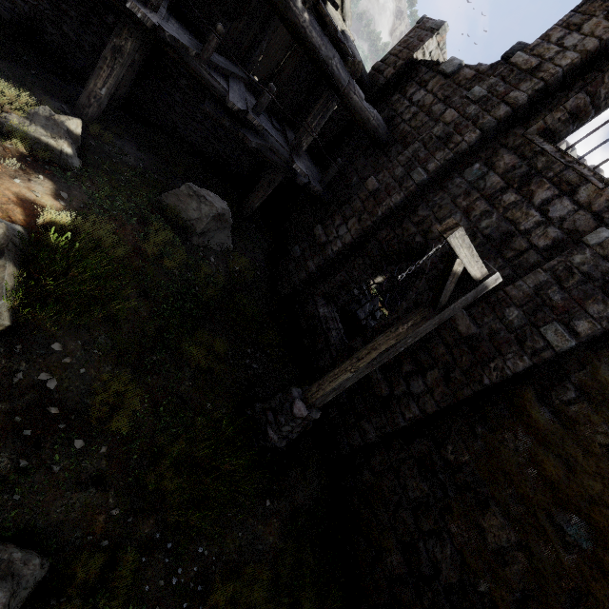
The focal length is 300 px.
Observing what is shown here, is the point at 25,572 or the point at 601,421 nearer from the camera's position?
the point at 25,572

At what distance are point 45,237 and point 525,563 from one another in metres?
8.21

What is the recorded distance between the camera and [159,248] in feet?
18.6

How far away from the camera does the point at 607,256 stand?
4.64 meters

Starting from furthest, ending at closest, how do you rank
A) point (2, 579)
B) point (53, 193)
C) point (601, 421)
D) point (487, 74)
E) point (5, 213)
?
1. point (487, 74)
2. point (53, 193)
3. point (601, 421)
4. point (5, 213)
5. point (2, 579)

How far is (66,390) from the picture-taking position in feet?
12.6

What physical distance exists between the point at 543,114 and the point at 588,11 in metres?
2.15

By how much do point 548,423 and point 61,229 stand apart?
311 inches

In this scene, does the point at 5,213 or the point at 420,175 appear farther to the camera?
the point at 420,175

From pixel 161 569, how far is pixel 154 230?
18.0ft

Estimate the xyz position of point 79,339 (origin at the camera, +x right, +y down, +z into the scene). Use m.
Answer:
(-3.02, 0.47, 4.09)

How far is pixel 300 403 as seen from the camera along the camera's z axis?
17.2ft

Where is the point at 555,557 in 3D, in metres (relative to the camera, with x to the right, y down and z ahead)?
(3.41, 3.44, 4.14)

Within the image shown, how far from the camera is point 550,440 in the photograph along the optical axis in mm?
4582

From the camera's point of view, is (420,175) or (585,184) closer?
(585,184)

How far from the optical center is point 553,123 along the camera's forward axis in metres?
6.24

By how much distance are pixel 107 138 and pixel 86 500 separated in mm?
6822

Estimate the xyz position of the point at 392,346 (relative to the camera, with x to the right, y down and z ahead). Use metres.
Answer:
(1.34, 0.65, 4.64)

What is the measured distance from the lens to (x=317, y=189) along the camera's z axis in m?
9.09

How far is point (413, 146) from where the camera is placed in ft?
26.0

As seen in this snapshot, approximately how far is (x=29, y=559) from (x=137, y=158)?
7.38 metres

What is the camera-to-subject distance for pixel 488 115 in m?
6.79

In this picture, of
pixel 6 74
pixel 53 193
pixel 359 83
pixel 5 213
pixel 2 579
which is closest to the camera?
pixel 2 579
